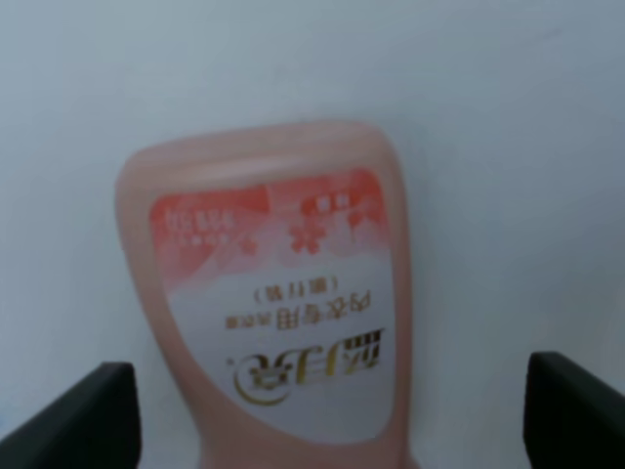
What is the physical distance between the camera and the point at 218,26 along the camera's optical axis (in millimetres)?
130

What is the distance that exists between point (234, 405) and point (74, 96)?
75 mm

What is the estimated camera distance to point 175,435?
0.540 feet

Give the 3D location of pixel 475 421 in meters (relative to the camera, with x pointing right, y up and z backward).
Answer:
(0.051, -0.056, -0.183)

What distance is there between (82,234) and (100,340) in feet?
0.094

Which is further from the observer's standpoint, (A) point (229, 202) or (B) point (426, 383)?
(B) point (426, 383)

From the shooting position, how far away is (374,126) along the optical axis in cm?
13.1

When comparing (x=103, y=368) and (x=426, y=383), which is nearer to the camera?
(x=103, y=368)

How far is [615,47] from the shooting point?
0.148 meters

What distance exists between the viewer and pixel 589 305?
0.175 meters

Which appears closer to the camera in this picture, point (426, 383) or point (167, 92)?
point (167, 92)

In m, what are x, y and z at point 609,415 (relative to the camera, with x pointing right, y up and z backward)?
(0.045, -0.027, -0.090)

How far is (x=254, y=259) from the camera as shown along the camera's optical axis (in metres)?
0.113

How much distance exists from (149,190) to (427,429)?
11.7 cm

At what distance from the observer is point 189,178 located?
110 millimetres

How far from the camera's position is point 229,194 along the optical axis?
0.360 feet

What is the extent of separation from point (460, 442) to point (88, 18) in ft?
0.512
